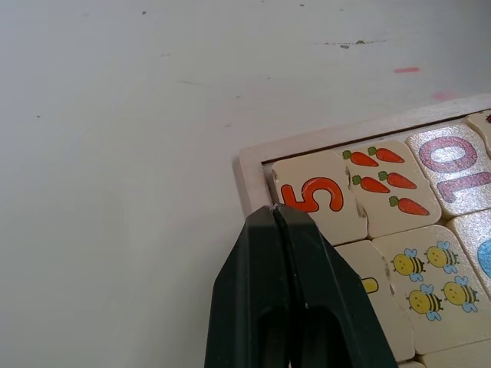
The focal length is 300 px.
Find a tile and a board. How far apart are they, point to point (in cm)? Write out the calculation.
Tile: at (450, 155), depth ≈ 11.4 cm
Board: at (394, 188), depth ≈ 11.0 cm
Gap across the image ≈ 2.7 cm
Depth gap = 11.4 - 11.0 = 0.4 cm
Total distance = √(gap across the image² + depth gap²) = √(2.7² + 0.4²) = 2.7 cm
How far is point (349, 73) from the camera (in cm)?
14.1
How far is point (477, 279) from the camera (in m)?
0.095
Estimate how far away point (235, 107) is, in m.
0.136
